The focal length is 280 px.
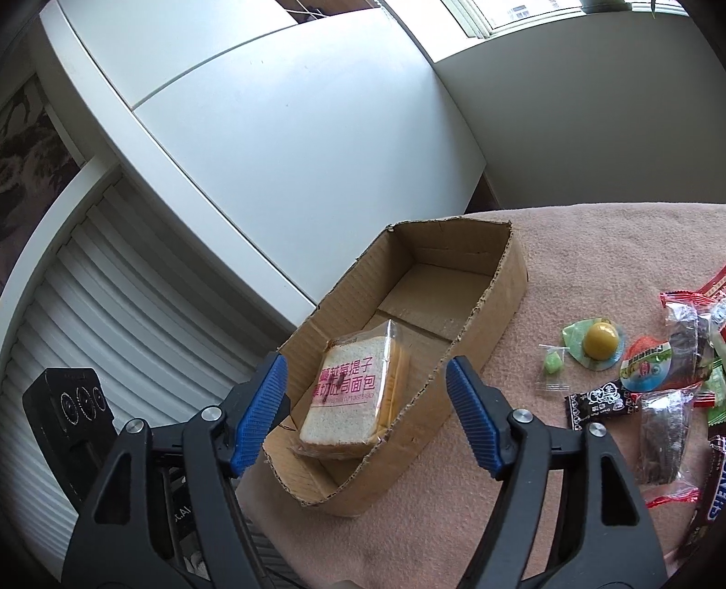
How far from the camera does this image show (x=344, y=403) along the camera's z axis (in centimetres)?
20.8

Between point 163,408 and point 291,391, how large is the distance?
260mm

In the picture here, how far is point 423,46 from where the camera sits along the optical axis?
0.483m

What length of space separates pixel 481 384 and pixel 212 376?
437 mm

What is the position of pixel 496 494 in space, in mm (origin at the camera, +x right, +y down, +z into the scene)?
(84, 129, 132)

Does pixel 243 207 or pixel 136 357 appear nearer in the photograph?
pixel 243 207

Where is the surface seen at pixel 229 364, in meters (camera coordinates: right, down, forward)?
(-0.220, 0.117, 0.419)

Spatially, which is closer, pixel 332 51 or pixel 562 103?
pixel 332 51

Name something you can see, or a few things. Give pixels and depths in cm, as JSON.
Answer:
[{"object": "bread packet", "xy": [348, 394], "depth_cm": 21.0}, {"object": "cardboard box", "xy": [496, 288], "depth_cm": 17.6}]

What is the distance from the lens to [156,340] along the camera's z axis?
341 millimetres

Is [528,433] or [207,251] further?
[207,251]

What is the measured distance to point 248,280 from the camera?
0.981ft

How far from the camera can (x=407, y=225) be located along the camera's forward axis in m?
0.307

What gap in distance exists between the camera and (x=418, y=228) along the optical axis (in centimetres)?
29.8

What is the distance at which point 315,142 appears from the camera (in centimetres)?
34.8

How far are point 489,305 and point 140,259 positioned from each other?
1.432 ft

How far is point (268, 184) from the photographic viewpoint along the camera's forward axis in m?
0.313

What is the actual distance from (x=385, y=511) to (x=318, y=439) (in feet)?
0.258
